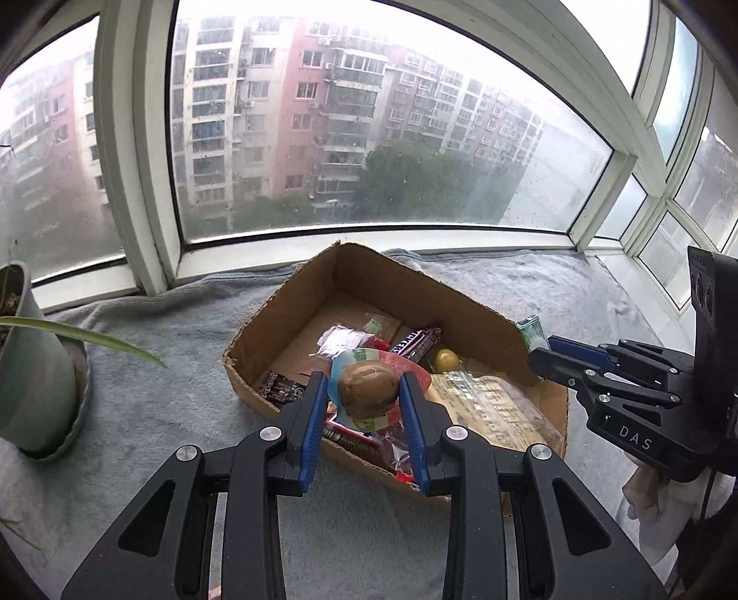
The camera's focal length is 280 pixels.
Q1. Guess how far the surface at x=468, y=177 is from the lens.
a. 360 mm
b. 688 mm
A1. a

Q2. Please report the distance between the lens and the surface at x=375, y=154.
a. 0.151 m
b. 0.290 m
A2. b

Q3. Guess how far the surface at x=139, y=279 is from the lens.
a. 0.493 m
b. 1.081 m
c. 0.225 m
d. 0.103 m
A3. c

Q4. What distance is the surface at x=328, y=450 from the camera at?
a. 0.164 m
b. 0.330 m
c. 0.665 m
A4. a

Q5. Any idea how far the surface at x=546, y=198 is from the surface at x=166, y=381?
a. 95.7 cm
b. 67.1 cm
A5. b

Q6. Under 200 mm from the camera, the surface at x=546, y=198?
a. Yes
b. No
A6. b

